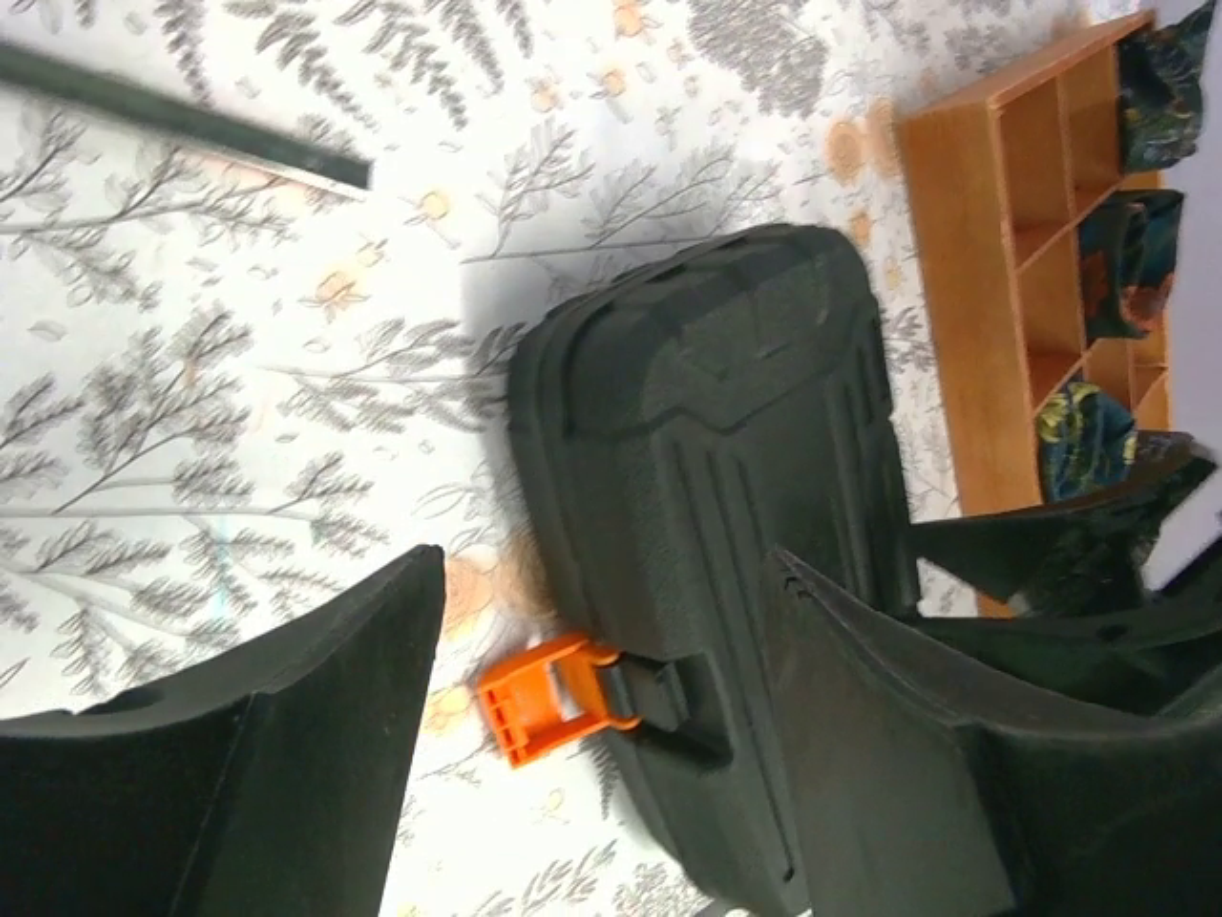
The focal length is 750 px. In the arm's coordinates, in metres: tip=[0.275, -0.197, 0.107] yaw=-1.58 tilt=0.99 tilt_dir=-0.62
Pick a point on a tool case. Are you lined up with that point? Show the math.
Tool case: pixel (701, 402)
Where the gripper would land if lowered straight down: (385, 499)
Error right in the picture ~ 0.066 m
Error up in the picture ~ 0.030 m
Picture right, in the arm's axes = (cos(yaw), sin(yaw)) = (cos(-1.58), sin(-1.58)) = (-0.009, -1.000)
Picture up, in the arm's axes = (-sin(yaw), cos(yaw)) = (1.000, -0.009)
Move = error right * picture right + error up * picture up = 0.066 * (-0.009, -1.000) + 0.030 * (1.000, -0.009) = (0.029, -0.066) m
Goal = tip + move = (0.275, -0.197) + (0.029, -0.066) = (0.304, -0.263) m
Length of the move = sqrt(0.029**2 + (-0.066)**2) = 0.072 m
Lined up (within 0.02 m)? 0.072 >= 0.02, so no
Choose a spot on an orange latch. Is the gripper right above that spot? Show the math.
Orange latch: pixel (520, 698)
Where the gripper would land if lowered straight down: (385, 499)
Error right in the picture ~ 0.043 m
Error up in the picture ~ -0.074 m
Picture right, in the arm's axes = (cos(yaw), sin(yaw)) = (cos(-1.58), sin(-1.58)) = (-0.009, -1.000)
Picture up, in the arm's axes = (-sin(yaw), cos(yaw)) = (1.000, -0.009)
Move = error right * picture right + error up * picture up = 0.043 * (-0.009, -1.000) + (-0.074) * (1.000, -0.009) = (-0.074, -0.042) m
Goal = tip + move = (0.275, -0.197) + (-0.074, -0.042) = (0.201, -0.239) m
Length of the move = sqrt((-0.074)**2 + (-0.042)**2) = 0.085 m
Lined up (within 0.02 m)? 0.085 >= 0.02, so no
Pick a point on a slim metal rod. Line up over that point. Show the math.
Slim metal rod: pixel (260, 148)
Where the gripper would land if lowered straight down: (385, 499)
Error right in the picture ~ -0.032 m
Error up in the picture ~ 0.096 m
Picture right, in the arm's axes = (cos(yaw), sin(yaw)) = (cos(-1.58), sin(-1.58)) = (-0.009, -1.000)
Picture up, in the arm's axes = (-sin(yaw), cos(yaw)) = (1.000, -0.009)
Move = error right * picture right + error up * picture up = -0.032 * (-0.009, -1.000) + 0.096 * (1.000, -0.009) = (0.096, 0.031) m
Goal = tip + move = (0.275, -0.197) + (0.096, 0.031) = (0.371, -0.166) m
Length of the move = sqrt(0.096**2 + 0.031**2) = 0.101 m
Lined up before the move (within 0.02 m)? 0.101 >= 0.02, so no
